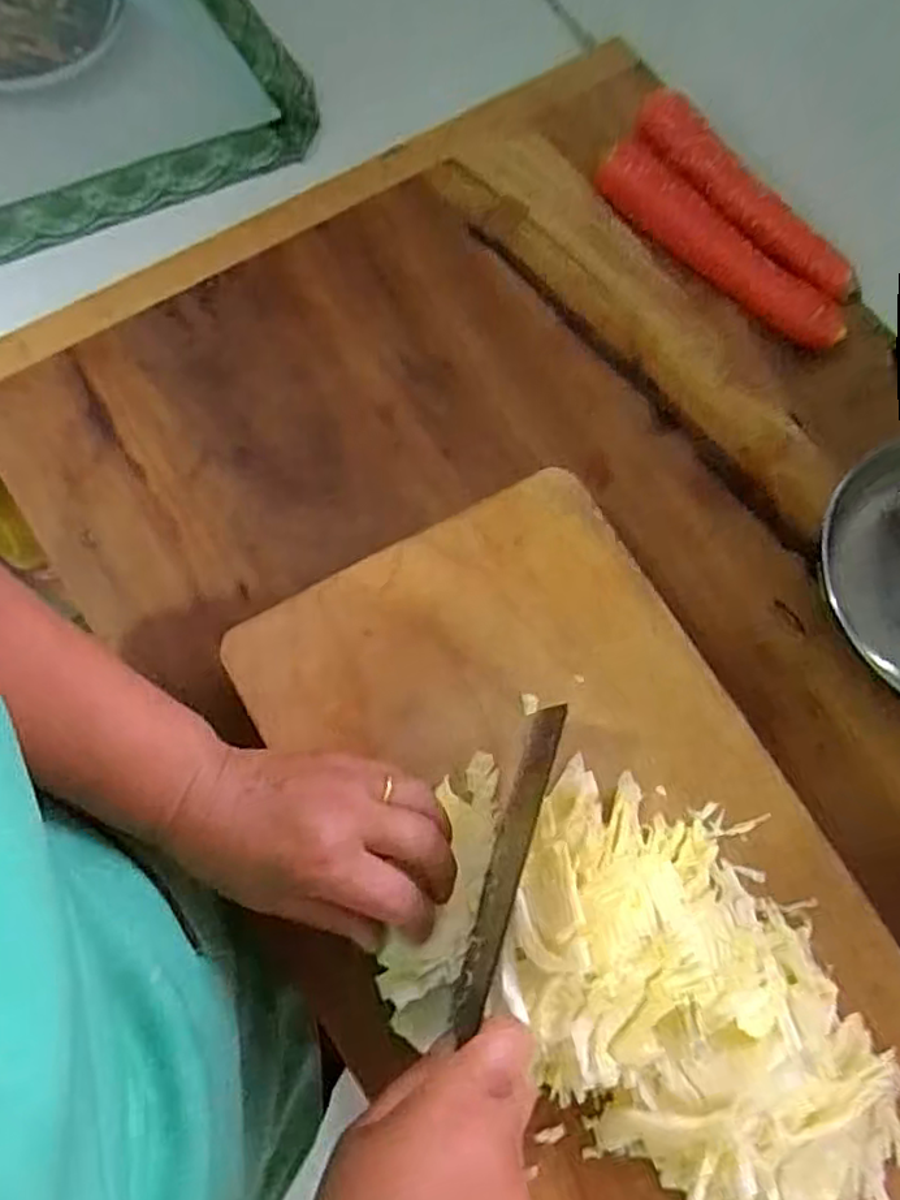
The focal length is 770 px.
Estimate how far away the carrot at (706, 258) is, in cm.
56.5
